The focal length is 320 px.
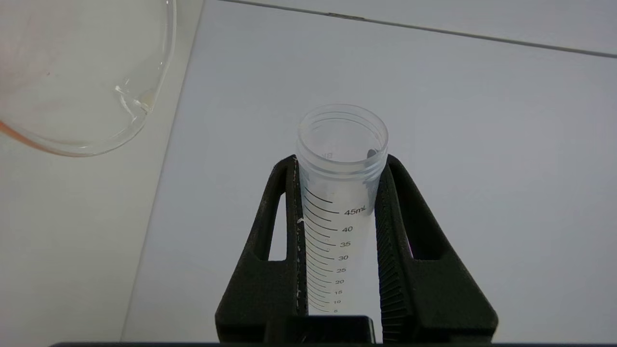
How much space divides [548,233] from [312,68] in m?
0.318

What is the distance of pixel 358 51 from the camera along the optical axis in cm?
37.3

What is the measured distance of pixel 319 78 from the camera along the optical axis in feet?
1.199

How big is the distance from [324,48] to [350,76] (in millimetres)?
47

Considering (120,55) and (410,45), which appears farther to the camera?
(410,45)

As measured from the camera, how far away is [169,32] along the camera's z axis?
12.35 inches

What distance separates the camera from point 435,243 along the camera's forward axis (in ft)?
0.388

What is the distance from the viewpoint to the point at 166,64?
1.024 ft

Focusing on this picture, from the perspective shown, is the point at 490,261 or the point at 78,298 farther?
the point at 490,261

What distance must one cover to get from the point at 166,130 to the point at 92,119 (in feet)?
0.369

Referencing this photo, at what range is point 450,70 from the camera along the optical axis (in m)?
0.369

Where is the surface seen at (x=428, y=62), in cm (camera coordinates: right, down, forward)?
(14.0, -13.6, 37.0)

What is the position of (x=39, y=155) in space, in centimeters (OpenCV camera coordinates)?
(-16.3, -1.3, 18.7)

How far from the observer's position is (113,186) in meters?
0.261

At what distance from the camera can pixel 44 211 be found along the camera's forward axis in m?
0.196

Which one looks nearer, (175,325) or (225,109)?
(175,325)

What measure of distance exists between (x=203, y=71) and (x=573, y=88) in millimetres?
435
